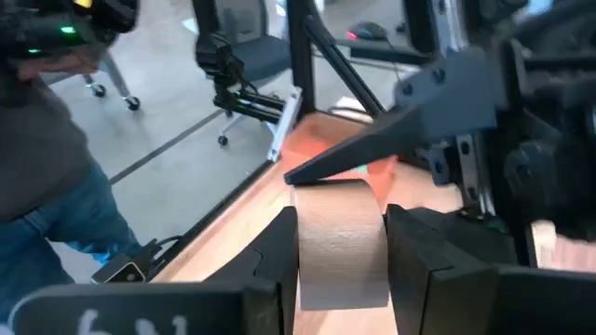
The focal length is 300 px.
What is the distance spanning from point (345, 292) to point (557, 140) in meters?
0.091

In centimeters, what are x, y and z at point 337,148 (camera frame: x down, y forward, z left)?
(-0.8, 11.6, -1.4)

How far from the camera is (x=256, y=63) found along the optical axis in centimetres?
178.0

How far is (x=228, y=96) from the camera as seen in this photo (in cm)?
75.4

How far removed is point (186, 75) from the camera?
3059 millimetres

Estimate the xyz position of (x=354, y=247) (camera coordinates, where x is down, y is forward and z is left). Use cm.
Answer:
(2.4, 9.5, -1.7)

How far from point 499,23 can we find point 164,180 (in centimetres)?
199.3

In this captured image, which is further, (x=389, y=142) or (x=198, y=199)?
(x=198, y=199)

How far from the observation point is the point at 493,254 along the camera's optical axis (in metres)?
0.107

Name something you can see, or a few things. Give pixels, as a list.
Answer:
- wheeled office chair (247, 70)

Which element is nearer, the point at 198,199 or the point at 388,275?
the point at 388,275

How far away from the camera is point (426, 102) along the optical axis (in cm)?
11.0

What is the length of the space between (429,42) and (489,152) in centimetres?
6.5

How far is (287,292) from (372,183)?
399 mm

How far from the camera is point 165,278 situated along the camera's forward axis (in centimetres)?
41.7

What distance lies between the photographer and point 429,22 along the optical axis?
15.0 cm

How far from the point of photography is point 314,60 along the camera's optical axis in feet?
1.892

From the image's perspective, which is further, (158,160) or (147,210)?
(158,160)
